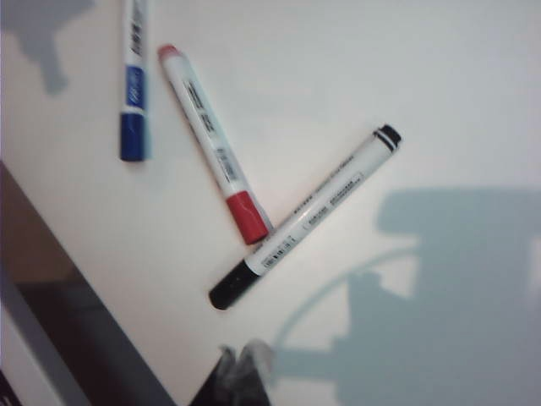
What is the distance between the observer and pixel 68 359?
0.279m

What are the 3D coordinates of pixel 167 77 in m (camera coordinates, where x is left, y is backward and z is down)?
(0.072, -0.259, -0.083)

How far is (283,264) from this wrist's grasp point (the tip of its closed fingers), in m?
0.141

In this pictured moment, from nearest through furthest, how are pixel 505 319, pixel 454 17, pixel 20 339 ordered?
1. pixel 505 319
2. pixel 454 17
3. pixel 20 339

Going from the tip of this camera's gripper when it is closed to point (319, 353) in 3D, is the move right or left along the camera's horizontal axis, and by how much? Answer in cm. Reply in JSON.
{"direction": "right", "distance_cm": 3.5}

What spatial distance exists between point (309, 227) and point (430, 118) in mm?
94

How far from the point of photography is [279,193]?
0.790 feet

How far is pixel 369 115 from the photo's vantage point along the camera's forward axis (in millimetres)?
232

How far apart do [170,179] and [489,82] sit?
20.3 cm

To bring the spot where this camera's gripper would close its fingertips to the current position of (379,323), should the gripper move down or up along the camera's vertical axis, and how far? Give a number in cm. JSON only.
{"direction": "down", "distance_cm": 3.2}

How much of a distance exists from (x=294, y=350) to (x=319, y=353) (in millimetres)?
15

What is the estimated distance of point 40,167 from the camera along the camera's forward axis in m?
0.291

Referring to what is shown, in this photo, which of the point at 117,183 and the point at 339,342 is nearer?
the point at 339,342

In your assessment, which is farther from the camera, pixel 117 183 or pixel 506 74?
pixel 117 183

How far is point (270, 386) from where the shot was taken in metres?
0.231

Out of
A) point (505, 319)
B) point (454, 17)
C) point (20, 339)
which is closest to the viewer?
point (505, 319)

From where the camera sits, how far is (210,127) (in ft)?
0.803

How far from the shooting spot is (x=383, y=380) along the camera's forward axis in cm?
21.5

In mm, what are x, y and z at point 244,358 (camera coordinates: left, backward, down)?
(19, -237, 96)

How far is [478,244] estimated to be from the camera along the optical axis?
209 mm

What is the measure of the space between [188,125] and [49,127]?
11.6 cm

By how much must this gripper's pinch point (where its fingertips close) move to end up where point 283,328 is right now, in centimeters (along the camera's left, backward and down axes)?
(-1.4, -13.6, 3.9)

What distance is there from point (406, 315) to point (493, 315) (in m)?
0.044

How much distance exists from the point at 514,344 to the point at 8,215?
34.8 centimetres

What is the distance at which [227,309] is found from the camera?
0.242m

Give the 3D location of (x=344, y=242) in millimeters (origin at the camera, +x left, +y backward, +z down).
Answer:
(-41, -227, 24)

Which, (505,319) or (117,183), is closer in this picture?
(505,319)
